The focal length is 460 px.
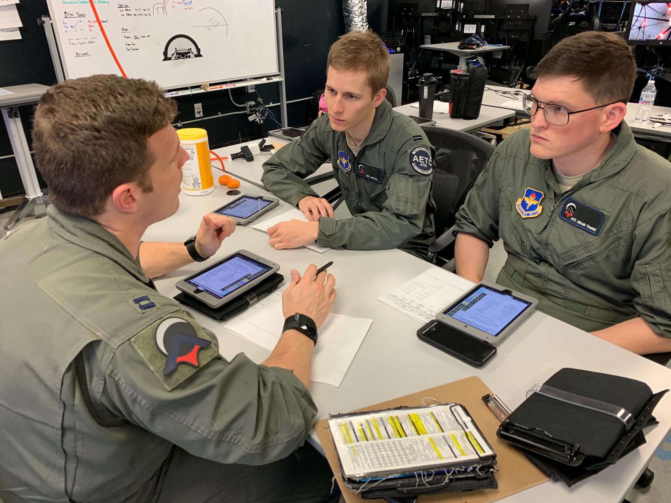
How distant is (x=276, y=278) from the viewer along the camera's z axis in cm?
127

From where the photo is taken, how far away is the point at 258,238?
5.12ft

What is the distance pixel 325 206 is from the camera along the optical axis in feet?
5.54

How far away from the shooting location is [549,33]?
5.33 metres

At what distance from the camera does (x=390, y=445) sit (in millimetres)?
769

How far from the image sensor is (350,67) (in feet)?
5.41

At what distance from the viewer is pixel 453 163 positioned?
188 cm

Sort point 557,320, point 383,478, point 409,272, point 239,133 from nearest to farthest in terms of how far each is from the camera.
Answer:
point 383,478
point 557,320
point 409,272
point 239,133

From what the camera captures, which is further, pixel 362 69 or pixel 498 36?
pixel 498 36

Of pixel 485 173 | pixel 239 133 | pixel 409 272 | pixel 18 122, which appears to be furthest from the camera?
pixel 239 133

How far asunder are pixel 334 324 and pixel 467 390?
36cm

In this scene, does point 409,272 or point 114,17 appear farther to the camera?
point 114,17

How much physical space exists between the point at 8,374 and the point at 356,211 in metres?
1.51

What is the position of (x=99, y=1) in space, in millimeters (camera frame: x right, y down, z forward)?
(-1671, -1769, 3223)

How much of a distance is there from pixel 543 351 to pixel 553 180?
0.61 m

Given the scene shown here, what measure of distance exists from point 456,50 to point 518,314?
4713 millimetres

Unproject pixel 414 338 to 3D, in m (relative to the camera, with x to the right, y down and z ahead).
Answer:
(0.19, 0.21, 1.08)

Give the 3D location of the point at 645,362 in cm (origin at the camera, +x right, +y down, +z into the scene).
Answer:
(69, 25, 101)

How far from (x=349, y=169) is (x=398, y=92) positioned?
3.78 m

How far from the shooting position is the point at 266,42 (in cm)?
426

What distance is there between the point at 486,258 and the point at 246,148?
4.43ft

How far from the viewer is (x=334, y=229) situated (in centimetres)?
147

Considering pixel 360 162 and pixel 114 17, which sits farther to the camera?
pixel 114 17
